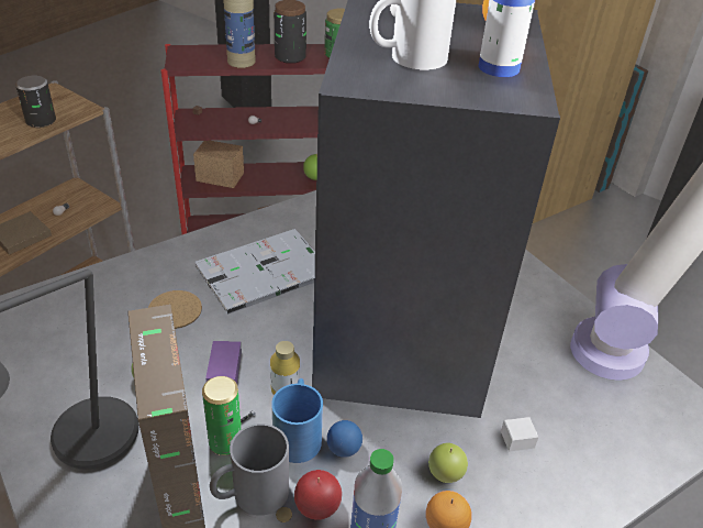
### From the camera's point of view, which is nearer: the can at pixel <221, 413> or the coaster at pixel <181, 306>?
The can, I think.

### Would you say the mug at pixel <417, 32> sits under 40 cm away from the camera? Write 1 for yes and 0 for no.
0

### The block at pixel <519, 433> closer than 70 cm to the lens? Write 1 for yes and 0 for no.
0

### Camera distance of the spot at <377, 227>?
Around 100 cm.

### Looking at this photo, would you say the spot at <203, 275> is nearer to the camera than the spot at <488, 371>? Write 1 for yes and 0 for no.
0

